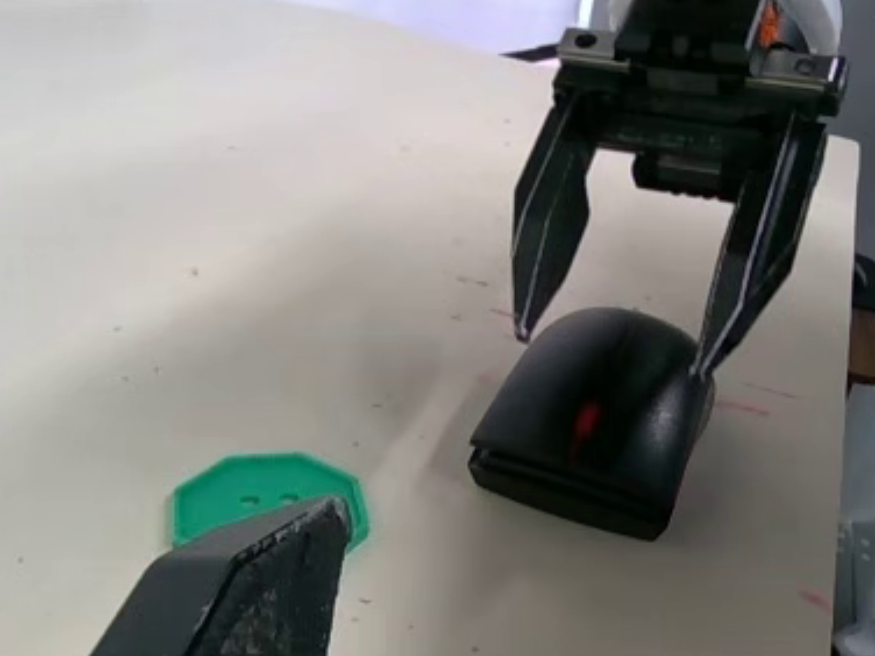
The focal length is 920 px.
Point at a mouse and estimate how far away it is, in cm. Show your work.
Location: (596, 419)
Endpoints: (506, 380), (692, 449)
Apparent size = √((692 - 506)² + (449 - 380)²) = 198 px
Physical size ≈ 5.7 cm
Distance = focal length × physical size / apparent size = 920 × 5.7 / 198 = 26.5 cm
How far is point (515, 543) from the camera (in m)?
0.24
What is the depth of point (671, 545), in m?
0.25
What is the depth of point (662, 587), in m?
0.23
